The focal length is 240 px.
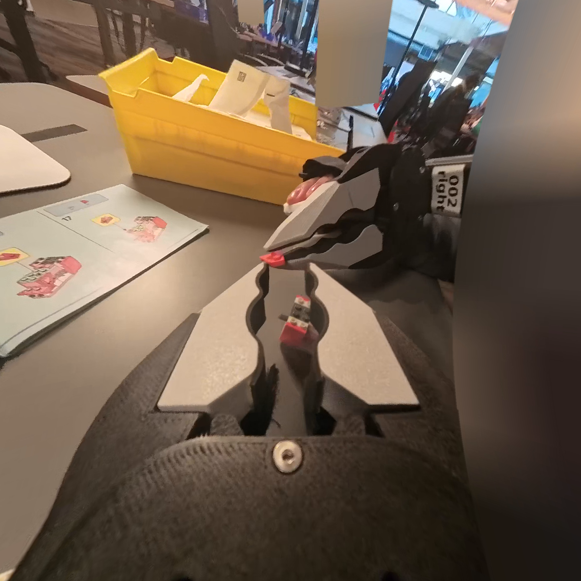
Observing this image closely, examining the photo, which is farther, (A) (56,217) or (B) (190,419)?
(A) (56,217)

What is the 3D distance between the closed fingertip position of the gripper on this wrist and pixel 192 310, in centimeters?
10.6

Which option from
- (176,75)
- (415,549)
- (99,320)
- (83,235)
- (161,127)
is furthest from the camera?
(176,75)

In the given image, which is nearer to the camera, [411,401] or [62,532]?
[62,532]

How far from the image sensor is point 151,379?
0.070m

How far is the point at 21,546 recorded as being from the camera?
0.103m

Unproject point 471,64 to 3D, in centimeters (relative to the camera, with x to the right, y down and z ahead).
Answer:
(317.2, -396.9, 428.3)

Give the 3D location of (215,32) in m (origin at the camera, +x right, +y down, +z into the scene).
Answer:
(-0.477, -1.645, 1.554)

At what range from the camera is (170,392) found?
6.7 cm

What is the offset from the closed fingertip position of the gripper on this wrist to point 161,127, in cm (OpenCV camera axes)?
(-15.0, -17.3, 12.9)

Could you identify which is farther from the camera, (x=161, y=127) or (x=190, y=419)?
(x=161, y=127)

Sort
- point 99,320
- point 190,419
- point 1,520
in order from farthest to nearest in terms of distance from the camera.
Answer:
point 99,320 → point 1,520 → point 190,419

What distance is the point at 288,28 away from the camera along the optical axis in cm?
415.4

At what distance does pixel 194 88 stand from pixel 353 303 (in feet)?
1.469

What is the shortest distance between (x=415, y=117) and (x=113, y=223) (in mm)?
5728

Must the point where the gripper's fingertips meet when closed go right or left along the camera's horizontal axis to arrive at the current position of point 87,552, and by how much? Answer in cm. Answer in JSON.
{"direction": "left", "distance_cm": 3.2}

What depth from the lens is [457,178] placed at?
186 millimetres

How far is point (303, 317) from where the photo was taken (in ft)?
0.619

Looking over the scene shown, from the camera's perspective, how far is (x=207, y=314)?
0.308 ft

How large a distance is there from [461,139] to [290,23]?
11.377ft

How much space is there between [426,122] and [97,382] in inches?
212.01

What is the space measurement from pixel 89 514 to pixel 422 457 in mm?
66

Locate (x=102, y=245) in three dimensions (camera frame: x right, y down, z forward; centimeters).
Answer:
(-17.4, -4.1, 22.5)

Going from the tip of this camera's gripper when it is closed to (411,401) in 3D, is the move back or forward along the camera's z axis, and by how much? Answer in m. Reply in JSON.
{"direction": "back", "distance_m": 0.088}

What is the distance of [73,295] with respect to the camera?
0.601ft

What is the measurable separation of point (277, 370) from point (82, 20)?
630.0cm

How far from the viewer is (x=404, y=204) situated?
0.199 metres
